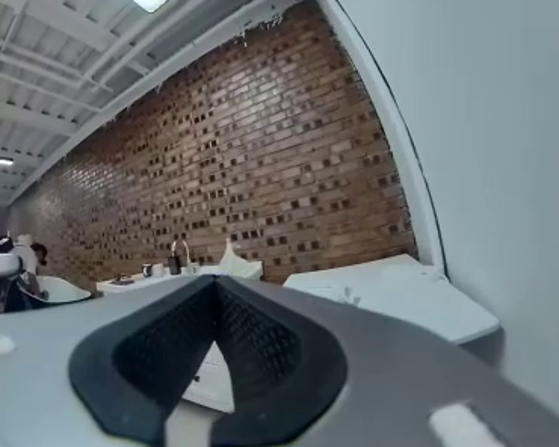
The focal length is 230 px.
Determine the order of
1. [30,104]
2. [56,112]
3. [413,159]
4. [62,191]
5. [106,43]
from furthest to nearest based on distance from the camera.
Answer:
[62,191], [56,112], [30,104], [106,43], [413,159]

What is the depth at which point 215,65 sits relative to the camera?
141.1 centimetres

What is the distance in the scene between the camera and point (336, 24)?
3.410 ft

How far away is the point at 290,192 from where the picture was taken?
132.7 centimetres

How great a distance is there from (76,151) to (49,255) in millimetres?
1833

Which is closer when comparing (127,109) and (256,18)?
(256,18)

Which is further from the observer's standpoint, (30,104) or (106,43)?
(30,104)

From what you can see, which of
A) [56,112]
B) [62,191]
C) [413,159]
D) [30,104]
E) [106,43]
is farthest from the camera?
[62,191]

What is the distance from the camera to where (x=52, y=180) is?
2.446 meters

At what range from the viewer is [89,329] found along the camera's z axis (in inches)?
1.93

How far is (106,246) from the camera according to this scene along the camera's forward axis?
1925 millimetres

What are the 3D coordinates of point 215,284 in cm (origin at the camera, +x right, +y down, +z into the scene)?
(-3.1, 3.2, 11.4)

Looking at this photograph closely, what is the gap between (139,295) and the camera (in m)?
0.083

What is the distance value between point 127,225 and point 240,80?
160.4 centimetres

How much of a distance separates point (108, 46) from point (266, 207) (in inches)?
77.72

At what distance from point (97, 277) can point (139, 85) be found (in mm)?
2084

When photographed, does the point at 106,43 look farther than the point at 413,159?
Yes

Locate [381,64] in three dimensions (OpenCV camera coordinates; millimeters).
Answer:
(419, -558, 722)

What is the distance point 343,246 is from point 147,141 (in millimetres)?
1742

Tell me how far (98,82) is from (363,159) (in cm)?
235.2

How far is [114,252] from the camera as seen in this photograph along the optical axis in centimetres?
188.2

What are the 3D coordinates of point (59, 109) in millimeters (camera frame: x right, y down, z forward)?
(-2879, -1375, 1844)

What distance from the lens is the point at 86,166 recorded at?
203.8 centimetres
